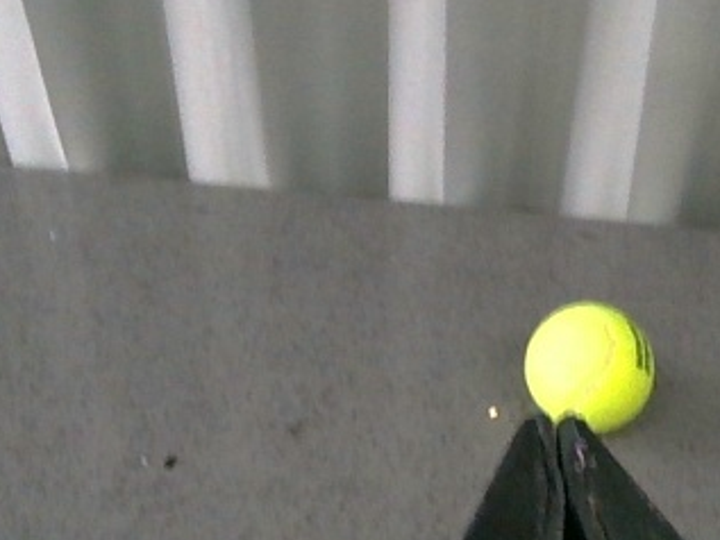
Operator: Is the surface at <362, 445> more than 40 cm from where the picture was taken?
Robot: Yep
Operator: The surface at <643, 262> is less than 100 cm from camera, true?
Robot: Yep
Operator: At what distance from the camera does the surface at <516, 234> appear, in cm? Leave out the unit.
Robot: 65.1
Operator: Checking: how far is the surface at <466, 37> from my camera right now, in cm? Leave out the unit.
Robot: 60.5
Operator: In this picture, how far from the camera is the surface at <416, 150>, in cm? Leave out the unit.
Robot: 66.7
